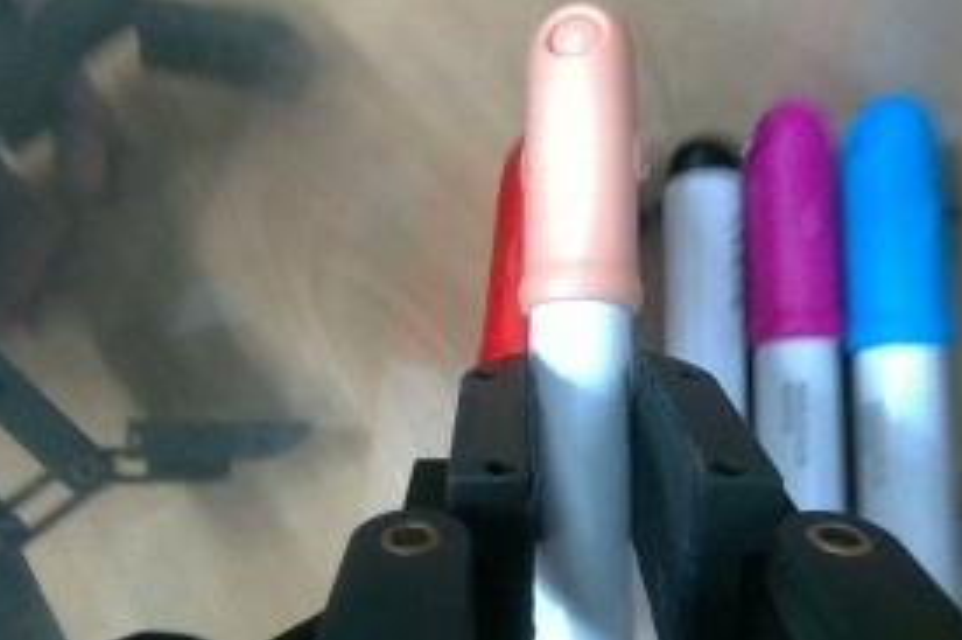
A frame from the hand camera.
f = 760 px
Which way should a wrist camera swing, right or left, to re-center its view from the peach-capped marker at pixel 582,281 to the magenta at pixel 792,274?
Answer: Right.
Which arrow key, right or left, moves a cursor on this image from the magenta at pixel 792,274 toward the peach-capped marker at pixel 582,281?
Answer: Left.
